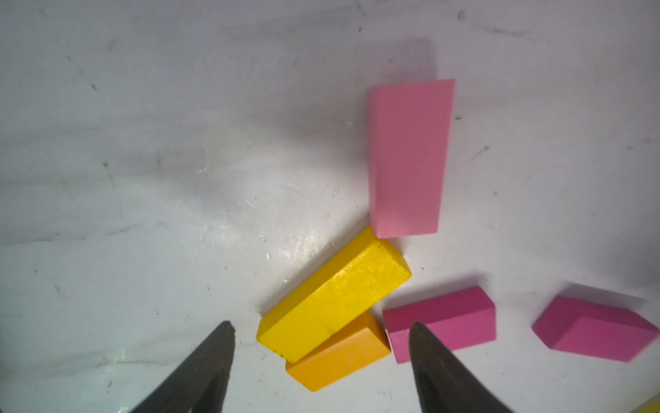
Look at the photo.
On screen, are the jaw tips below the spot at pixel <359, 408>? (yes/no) No.
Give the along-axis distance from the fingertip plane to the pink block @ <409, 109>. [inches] About 1.1 inches.
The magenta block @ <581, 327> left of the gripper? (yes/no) No.
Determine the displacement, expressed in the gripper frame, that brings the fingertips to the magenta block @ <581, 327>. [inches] 5.8 inches right, 1.2 inches down, 1.0 inches forward.
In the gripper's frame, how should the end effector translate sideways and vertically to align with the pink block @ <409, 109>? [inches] 1.2 inches right, 3.1 inches up.
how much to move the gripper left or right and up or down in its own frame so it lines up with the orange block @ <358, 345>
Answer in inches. 0.8 inches right, 1.6 inches down.
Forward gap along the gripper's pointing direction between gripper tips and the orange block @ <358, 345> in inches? About 0.9 inches.
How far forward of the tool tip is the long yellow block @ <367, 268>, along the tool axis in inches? About 1.0 inches.
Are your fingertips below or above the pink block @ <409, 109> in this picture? Below.
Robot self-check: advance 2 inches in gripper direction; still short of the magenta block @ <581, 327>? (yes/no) No.
